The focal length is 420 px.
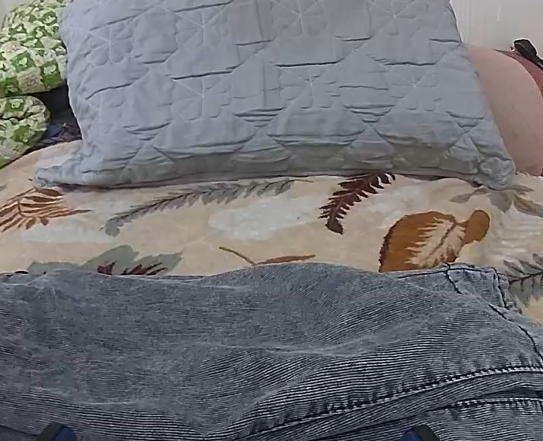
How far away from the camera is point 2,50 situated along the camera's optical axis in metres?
0.602

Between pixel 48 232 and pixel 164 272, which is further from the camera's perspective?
pixel 48 232

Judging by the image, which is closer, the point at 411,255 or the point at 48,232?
the point at 411,255

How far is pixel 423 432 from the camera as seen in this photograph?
9.7 cm

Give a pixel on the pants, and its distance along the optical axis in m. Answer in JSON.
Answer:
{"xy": [227, 371], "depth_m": 0.208}

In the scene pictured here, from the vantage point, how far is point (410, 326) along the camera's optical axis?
0.711 ft

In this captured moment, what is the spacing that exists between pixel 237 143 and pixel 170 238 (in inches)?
6.38

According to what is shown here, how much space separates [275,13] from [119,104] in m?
0.255

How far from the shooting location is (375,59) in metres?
0.528

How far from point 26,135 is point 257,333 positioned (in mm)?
579

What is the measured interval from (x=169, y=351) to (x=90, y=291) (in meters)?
0.081

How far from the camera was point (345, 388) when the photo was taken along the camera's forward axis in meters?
0.186

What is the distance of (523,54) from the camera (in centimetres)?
77.4

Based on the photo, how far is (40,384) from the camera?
0.605 feet

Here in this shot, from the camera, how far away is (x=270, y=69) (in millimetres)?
526

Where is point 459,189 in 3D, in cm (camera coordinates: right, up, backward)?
(25.4, 5.1, -52.5)

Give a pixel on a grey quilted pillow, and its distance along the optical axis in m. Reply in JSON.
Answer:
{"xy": [267, 80], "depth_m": 0.520}

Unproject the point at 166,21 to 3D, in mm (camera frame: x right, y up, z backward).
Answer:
(-144, 303, -553)

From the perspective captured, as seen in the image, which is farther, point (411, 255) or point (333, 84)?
point (333, 84)
